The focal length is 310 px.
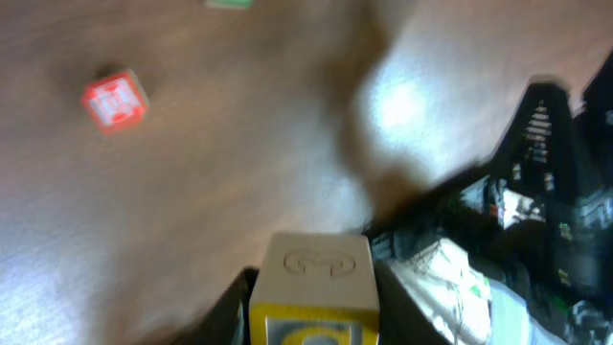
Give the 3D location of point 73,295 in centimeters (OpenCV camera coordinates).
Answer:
(-22.2, 11.6, 29.3)

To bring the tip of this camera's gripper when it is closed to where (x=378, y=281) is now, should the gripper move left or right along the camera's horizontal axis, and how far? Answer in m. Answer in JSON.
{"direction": "right", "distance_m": 0.020}

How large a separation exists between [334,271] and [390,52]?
30.3 cm

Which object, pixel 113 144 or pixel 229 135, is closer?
pixel 113 144

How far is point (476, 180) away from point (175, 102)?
43.4 cm

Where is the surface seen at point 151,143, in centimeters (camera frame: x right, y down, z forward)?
(-13.5, -2.6, 26.9)

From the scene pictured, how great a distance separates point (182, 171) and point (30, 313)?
0.191 meters

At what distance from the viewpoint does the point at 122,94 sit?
221 millimetres

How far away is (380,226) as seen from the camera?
429 millimetres

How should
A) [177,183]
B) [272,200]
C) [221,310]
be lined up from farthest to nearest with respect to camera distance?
[272,200], [177,183], [221,310]

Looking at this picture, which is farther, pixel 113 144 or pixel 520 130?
pixel 113 144

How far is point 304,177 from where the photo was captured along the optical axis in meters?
0.347

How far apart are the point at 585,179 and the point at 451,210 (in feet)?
0.781

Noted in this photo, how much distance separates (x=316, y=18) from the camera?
11.21 inches

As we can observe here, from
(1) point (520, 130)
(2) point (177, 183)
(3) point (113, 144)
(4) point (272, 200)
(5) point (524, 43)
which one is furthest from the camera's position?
(5) point (524, 43)

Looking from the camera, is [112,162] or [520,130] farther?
[112,162]

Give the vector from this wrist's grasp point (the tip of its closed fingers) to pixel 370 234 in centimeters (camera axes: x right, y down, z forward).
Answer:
(8.7, 4.9, 32.6)

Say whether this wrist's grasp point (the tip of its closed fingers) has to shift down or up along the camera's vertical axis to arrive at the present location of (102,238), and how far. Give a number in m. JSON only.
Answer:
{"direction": "down", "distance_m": 0.026}

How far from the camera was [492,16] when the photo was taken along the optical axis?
1.204 ft

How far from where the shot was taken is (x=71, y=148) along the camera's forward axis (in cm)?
24.6

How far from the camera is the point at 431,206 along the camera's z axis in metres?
0.444

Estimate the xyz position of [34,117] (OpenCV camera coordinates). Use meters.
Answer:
(-0.203, -0.042, 0.230)

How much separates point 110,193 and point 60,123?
68 millimetres

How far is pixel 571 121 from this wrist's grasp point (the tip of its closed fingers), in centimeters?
19.5

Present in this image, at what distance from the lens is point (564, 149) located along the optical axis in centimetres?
19.0

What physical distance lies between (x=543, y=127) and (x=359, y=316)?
0.198m

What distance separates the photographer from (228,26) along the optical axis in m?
0.259
